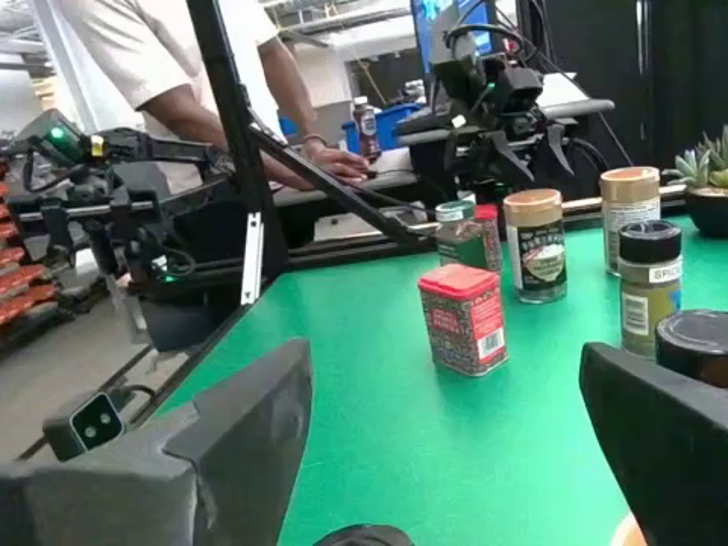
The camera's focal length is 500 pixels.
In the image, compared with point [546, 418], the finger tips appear higher.
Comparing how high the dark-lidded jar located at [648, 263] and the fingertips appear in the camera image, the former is higher.
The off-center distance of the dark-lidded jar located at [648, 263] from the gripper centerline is 17 cm right.
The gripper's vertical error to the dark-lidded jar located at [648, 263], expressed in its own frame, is 6 cm down.
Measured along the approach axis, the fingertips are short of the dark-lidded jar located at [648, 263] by 25 cm.
